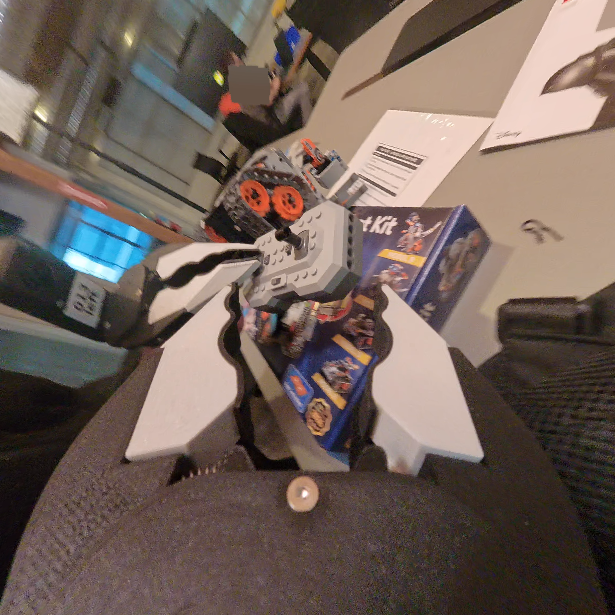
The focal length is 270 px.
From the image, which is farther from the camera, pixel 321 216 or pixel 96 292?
pixel 96 292

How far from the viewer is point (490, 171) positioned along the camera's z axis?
255 mm

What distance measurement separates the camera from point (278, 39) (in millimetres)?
2760

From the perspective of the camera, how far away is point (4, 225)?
3.873 m

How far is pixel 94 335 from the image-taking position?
0.242m

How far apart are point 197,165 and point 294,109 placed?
283.1cm

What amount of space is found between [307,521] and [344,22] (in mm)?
2081

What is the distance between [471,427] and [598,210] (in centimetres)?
21.7

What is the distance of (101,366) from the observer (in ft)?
9.877

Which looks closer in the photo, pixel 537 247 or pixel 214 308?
pixel 214 308

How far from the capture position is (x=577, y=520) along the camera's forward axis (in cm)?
5.0

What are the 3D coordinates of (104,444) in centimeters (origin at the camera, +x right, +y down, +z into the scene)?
(-4.6, 3.1, 6.0)

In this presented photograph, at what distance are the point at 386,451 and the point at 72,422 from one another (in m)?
0.356

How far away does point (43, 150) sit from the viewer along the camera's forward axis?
4.150m

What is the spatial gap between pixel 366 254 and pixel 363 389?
0.420 ft

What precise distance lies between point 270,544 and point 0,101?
6.027 feet

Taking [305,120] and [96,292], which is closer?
[96,292]

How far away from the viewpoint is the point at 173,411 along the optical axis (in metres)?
0.068

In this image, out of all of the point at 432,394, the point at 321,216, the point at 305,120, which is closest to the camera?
the point at 432,394

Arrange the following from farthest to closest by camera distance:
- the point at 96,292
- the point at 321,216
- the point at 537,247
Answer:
the point at 96,292 > the point at 537,247 > the point at 321,216

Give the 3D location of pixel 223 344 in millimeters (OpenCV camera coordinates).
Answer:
(-29, 13, 92)

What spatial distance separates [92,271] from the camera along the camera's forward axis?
15.202 feet

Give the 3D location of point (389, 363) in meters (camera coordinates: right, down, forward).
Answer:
(0.026, 0.018, 0.083)
